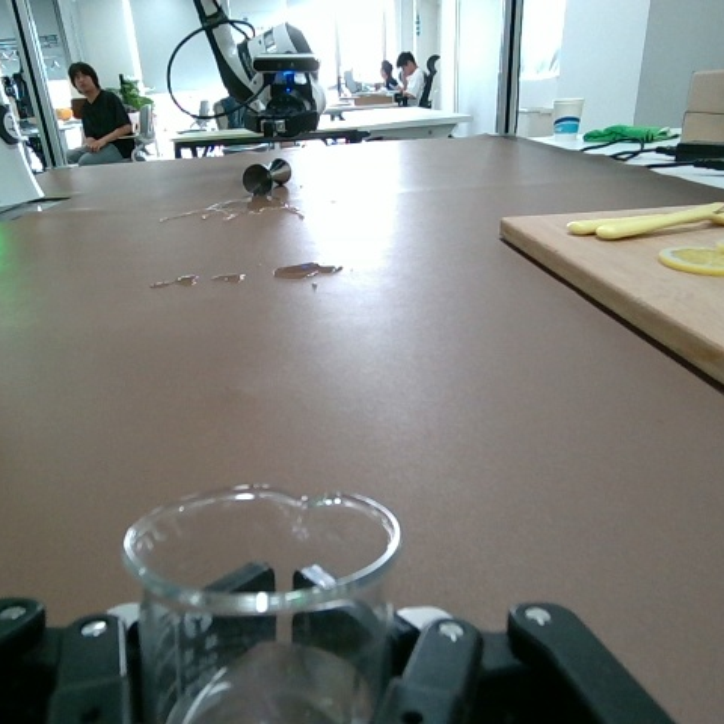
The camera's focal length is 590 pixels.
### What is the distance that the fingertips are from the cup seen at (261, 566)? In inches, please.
The cup seen at (261, 566) is 0.9 in away.

